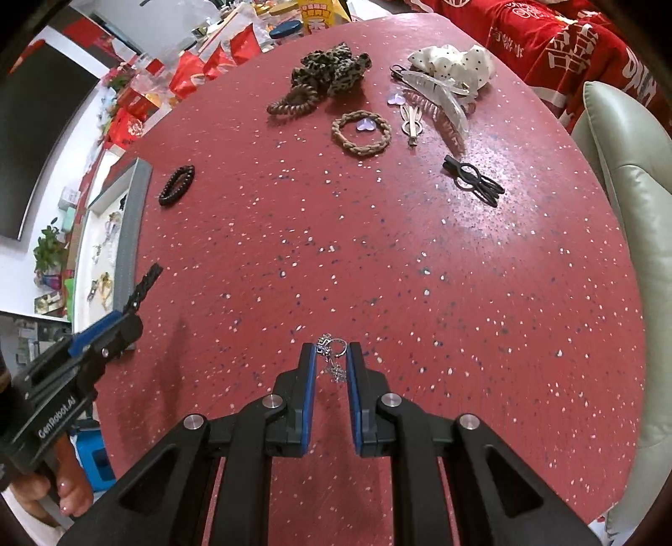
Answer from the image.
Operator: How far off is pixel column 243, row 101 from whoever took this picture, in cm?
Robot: 27.6 centimeters.
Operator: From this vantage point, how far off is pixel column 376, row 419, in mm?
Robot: 69 millimeters.
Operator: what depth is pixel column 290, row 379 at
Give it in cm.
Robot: 8.9 centimeters.
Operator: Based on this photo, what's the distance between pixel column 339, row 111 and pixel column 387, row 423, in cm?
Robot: 27.0 centimeters.
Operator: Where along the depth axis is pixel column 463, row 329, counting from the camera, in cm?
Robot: 15.9 centimeters.
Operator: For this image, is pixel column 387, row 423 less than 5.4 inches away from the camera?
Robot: Yep.
